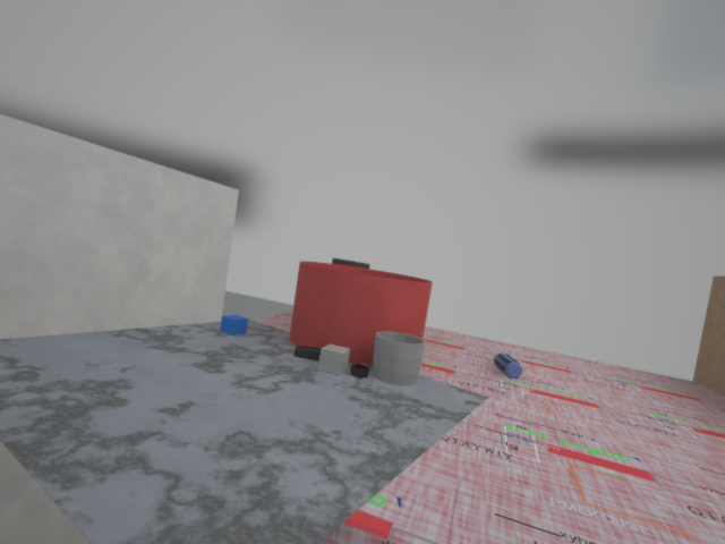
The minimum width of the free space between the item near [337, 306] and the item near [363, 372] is 36 millimeters.
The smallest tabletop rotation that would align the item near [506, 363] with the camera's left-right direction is 89°.
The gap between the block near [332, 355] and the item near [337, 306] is 31 millimeters.
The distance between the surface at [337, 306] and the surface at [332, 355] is 77 millimeters.
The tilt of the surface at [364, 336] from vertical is 0°.
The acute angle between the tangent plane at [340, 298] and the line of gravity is 0°.
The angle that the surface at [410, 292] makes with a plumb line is 0°.
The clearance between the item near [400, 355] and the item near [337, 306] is 14 millimeters.
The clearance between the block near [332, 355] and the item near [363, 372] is 6 millimeters.
